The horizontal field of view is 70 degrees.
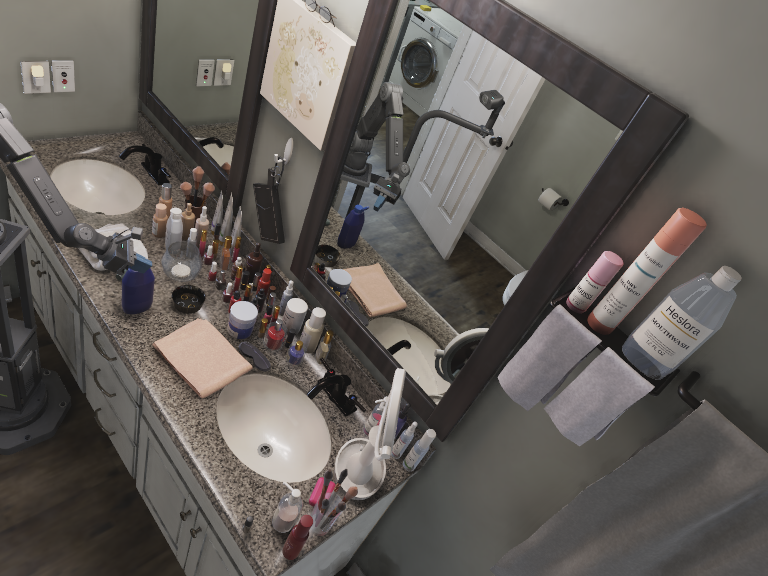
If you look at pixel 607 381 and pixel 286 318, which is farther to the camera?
pixel 286 318

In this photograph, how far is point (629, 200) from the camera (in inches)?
39.63

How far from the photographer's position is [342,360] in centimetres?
176.4

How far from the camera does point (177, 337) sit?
1.658 meters

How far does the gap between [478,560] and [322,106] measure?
1354mm

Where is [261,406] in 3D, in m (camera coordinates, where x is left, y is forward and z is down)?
(0.390, 1.756, 0.377)

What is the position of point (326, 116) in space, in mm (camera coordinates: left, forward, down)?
(154, 1476, -459)

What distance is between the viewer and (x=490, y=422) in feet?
4.622

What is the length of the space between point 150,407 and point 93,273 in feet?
1.578

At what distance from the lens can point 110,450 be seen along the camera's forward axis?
2.201m

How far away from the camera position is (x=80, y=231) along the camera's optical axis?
4.465 ft

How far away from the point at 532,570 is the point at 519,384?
523 millimetres

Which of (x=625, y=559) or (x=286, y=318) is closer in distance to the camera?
(x=625, y=559)

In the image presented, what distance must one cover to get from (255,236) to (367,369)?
64.7cm

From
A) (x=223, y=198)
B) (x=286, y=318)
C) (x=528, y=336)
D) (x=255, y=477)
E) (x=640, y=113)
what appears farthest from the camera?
(x=223, y=198)

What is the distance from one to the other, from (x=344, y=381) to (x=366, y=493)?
329 millimetres

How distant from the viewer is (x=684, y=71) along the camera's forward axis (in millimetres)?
888

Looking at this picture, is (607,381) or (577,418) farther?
(577,418)

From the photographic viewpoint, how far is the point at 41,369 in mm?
2299

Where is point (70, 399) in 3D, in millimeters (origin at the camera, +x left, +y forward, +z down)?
(1279, 2249, 455)

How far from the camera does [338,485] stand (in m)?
1.335

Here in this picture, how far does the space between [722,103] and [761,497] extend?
2.115ft

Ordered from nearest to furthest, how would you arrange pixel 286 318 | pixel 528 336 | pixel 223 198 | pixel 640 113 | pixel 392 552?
pixel 640 113 → pixel 528 336 → pixel 286 318 → pixel 392 552 → pixel 223 198
